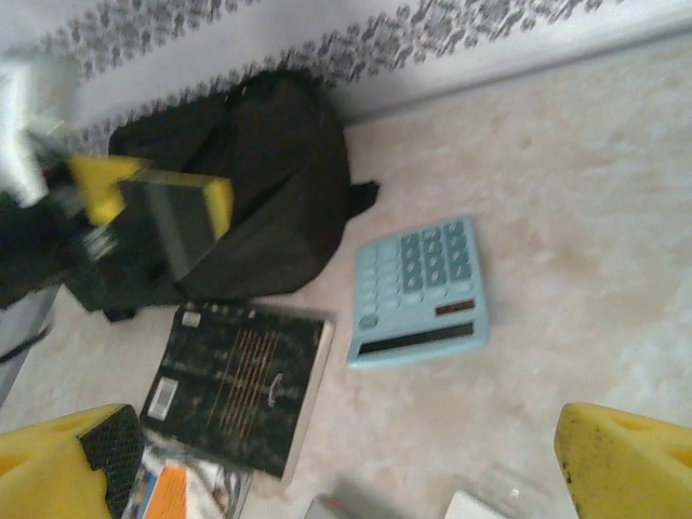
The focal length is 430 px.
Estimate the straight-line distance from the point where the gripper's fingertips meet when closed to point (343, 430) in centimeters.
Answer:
30.1

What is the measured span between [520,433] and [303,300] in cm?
24.6

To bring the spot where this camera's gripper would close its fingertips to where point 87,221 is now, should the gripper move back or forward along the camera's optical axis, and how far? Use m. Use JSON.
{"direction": "forward", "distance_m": 0.140}

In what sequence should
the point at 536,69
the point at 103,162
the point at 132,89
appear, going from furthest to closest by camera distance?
the point at 132,89 → the point at 536,69 → the point at 103,162

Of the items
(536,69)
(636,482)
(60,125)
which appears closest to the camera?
(636,482)

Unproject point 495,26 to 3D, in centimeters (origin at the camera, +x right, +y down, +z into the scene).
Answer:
(15.9, -25.3, 44.8)

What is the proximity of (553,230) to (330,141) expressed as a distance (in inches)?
9.10

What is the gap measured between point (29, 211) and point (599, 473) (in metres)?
0.273

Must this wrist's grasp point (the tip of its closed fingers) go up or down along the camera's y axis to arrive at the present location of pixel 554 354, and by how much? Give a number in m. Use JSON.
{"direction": "down", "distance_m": 0.034}

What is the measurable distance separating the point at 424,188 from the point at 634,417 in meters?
0.392

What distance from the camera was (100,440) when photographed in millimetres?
80

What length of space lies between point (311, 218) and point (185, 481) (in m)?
0.278

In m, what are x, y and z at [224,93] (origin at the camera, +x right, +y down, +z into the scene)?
(-0.168, -0.236, 0.584)

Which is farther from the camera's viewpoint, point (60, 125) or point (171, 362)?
point (171, 362)

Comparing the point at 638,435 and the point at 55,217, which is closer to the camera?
the point at 638,435

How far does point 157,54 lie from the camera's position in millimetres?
549

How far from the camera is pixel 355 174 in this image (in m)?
0.514

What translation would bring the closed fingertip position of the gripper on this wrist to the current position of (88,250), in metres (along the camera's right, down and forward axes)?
(-0.142, -0.043, 0.138)

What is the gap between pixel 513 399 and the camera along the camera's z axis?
32.3cm

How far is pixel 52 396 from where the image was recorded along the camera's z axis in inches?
23.02

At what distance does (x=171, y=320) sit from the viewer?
544 millimetres

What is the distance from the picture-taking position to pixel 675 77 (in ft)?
1.262

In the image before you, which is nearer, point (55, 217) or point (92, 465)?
point (92, 465)

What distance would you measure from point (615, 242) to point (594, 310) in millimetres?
62

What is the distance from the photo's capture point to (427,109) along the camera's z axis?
1.674ft

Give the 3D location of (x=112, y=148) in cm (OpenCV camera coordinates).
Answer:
(-34.1, -16.9, 61.6)

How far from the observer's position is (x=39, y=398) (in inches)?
23.47
